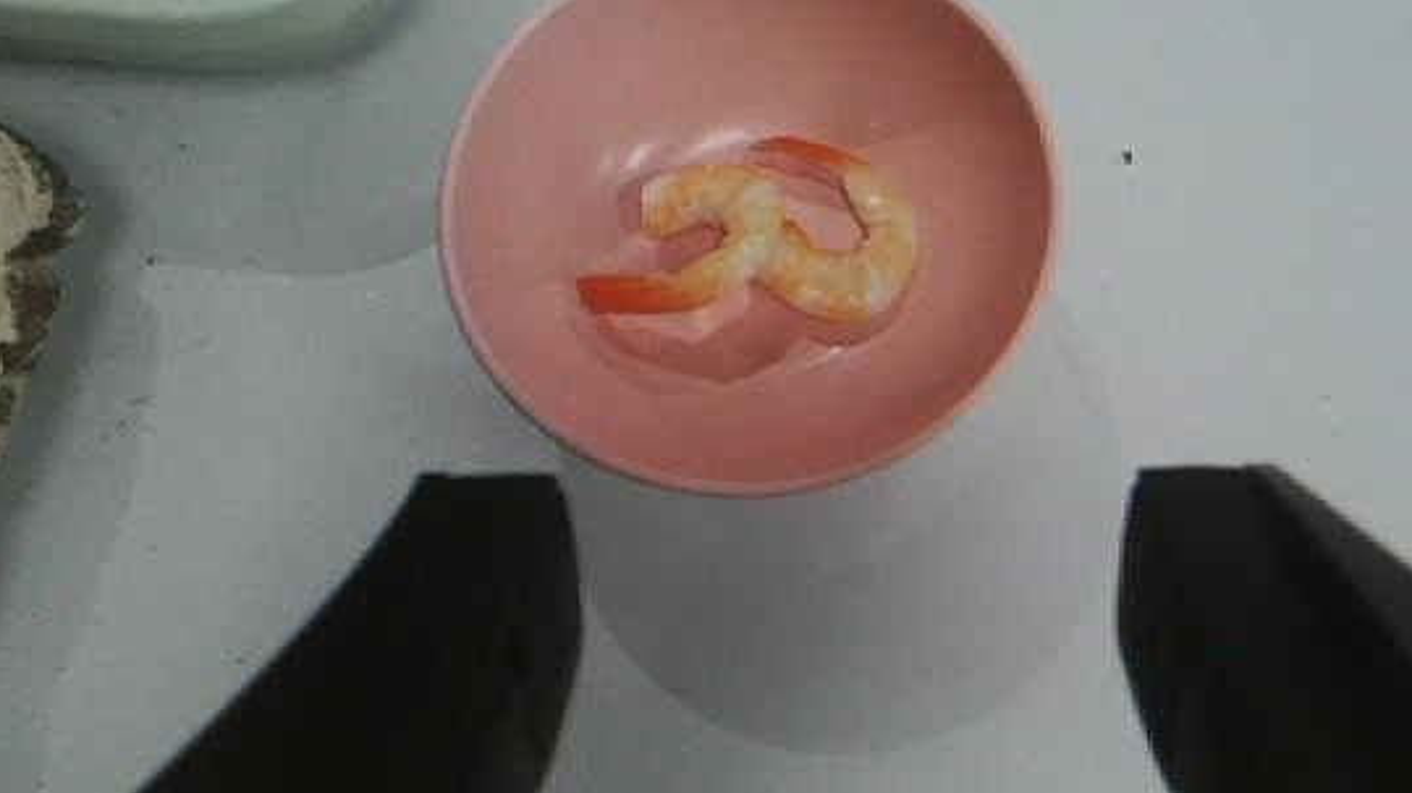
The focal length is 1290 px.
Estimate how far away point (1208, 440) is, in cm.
31.9
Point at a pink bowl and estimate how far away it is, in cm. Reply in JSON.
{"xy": [703, 45], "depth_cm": 32.3}
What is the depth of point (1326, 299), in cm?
33.4
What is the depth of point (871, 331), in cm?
32.1
